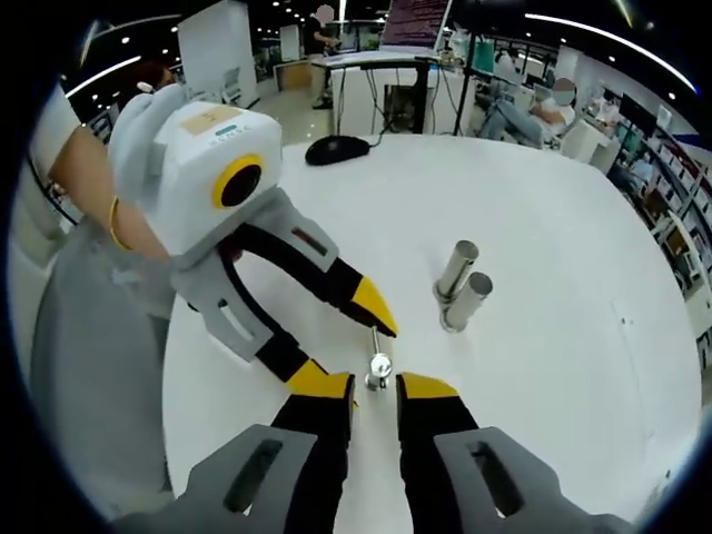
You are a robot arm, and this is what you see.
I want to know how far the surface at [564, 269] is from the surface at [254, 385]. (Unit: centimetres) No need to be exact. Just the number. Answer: 38
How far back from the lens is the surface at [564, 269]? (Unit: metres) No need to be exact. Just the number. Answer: 0.23
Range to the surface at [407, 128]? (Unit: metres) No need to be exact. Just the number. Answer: 2.13
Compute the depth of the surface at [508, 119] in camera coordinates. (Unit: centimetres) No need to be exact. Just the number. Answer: 146
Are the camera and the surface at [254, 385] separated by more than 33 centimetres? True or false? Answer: False
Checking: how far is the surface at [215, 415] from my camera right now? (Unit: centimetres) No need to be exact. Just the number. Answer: 14
